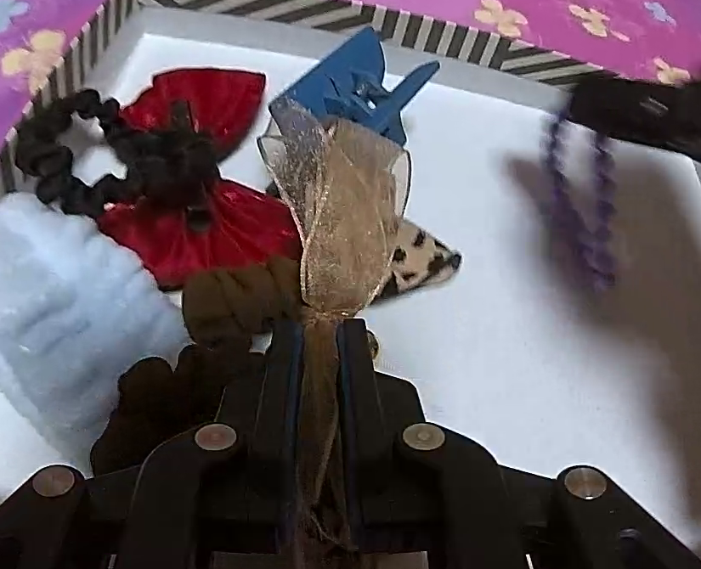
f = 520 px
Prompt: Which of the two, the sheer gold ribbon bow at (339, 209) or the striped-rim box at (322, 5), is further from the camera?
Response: The striped-rim box.

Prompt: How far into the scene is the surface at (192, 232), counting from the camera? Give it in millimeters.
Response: 162 millimeters.

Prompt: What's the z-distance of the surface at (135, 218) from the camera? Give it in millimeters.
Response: 158 millimeters.

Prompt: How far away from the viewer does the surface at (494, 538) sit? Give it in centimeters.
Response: 6.4 centimeters.

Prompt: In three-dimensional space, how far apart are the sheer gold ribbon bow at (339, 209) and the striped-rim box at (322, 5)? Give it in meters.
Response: 0.121 meters.

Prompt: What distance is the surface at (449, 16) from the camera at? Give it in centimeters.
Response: 27.9 centimeters.

